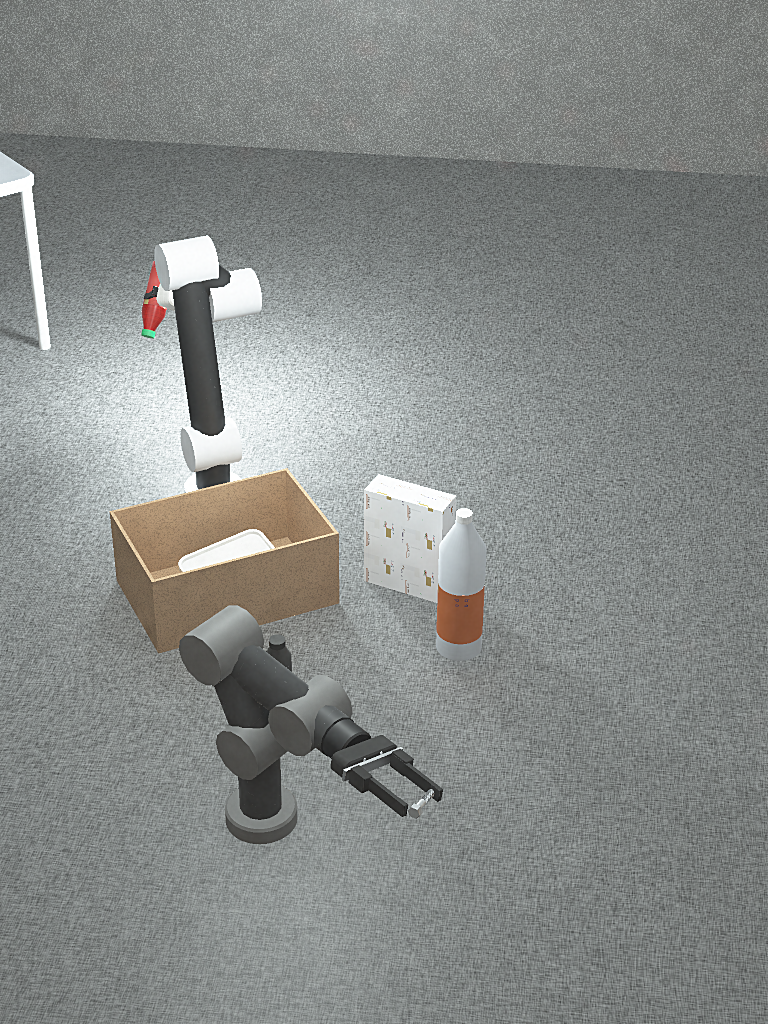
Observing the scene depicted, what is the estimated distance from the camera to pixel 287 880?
2.68m

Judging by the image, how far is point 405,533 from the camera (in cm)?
324.8

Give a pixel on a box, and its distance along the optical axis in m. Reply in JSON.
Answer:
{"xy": [405, 535], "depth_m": 3.250}

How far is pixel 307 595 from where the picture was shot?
10.675 ft

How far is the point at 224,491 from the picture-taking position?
3.35 metres

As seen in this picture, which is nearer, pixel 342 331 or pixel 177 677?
pixel 177 677

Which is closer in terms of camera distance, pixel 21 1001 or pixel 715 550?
pixel 21 1001

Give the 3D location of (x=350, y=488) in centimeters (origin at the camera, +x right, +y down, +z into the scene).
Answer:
(-7.4, -5.2, 364.9)

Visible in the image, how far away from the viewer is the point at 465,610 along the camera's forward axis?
3.09 metres

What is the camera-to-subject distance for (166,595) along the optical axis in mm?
3101

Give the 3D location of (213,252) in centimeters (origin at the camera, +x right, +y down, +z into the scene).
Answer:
(-34.7, -52.8, 336.3)

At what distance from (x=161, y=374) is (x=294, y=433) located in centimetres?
43.8

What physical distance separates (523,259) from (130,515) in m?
1.77

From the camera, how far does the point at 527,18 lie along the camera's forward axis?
4.96 m

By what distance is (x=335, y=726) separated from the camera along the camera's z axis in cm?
258.4

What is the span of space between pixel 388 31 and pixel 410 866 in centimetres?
310.2

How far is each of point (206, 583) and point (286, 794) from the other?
505mm
